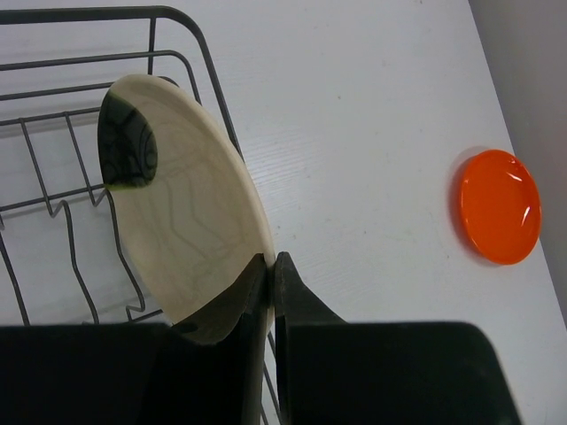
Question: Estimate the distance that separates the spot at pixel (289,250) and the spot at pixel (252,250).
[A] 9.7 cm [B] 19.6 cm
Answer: B

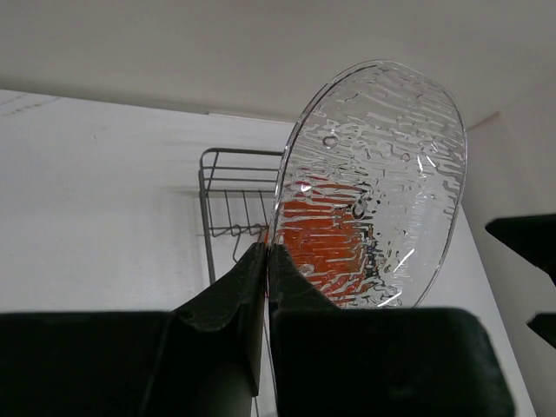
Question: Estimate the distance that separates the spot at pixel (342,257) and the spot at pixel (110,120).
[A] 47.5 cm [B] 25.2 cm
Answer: A

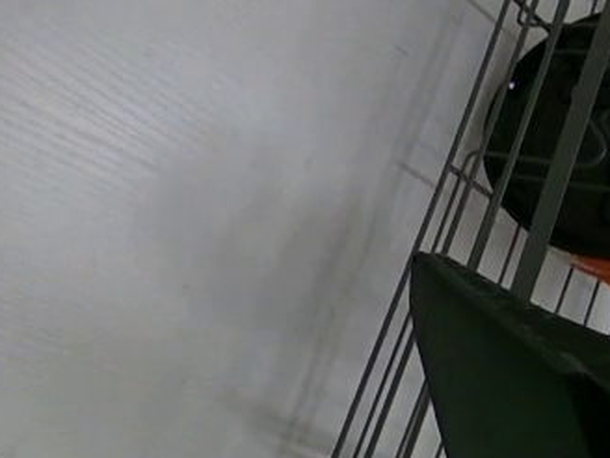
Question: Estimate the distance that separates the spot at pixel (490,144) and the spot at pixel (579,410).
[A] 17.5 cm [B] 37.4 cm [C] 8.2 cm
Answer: B

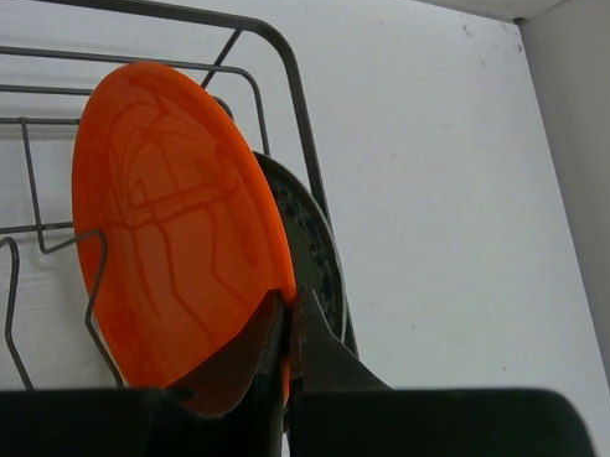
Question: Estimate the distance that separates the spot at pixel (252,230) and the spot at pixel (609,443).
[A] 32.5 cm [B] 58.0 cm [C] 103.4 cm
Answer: B

